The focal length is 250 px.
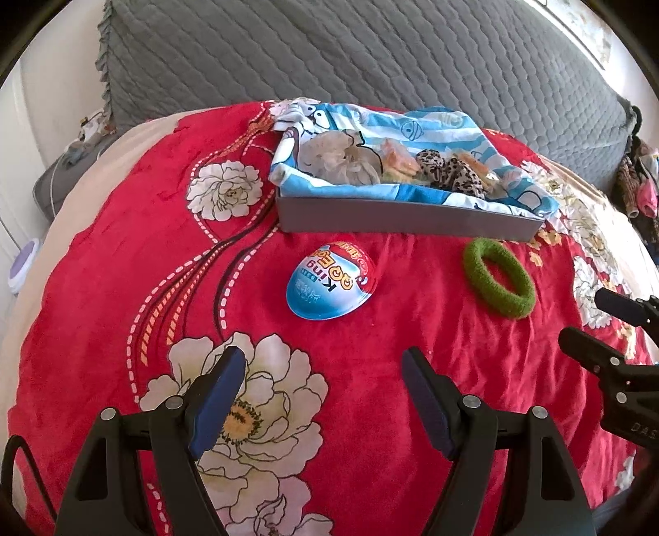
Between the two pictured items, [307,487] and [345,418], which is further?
[345,418]

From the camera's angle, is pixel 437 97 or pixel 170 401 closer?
pixel 170 401

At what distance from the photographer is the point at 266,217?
0.24 m

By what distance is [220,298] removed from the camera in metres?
0.18

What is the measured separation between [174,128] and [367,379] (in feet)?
1.62

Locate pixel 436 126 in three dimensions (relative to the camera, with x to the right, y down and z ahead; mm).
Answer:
(171, -241, 313)

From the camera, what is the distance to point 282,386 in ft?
0.51

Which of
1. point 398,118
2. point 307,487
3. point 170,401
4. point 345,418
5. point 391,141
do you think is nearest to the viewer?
point 170,401

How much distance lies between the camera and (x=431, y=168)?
0.26m

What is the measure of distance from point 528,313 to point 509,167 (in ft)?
0.70

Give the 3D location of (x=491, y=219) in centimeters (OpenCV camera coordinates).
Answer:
(16.9, -6.4, 21.3)

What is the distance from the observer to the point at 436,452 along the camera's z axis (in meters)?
0.12

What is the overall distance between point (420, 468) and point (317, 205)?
20.6 centimetres

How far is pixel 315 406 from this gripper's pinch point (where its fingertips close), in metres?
0.04

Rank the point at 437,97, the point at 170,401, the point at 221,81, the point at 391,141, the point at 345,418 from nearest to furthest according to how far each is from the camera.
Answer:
the point at 170,401, the point at 345,418, the point at 391,141, the point at 221,81, the point at 437,97

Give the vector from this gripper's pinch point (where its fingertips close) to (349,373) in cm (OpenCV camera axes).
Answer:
(1.6, 2.4, 2.6)

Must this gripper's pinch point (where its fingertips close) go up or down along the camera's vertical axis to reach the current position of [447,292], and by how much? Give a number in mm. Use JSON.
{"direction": "up", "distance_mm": 26}

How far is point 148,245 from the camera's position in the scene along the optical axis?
18.7 centimetres

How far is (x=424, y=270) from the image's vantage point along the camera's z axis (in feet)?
0.67

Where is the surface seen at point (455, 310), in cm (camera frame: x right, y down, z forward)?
(10.2, 2.2, 18.1)

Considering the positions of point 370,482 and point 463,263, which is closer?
point 370,482

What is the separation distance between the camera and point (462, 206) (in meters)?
0.20

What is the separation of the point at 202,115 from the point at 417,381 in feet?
1.72

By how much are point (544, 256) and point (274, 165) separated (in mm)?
317

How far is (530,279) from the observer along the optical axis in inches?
6.99

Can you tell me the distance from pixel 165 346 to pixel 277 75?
0.58 meters

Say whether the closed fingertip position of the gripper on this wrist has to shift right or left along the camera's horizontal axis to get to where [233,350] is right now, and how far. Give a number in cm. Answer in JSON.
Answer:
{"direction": "left", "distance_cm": 4.1}
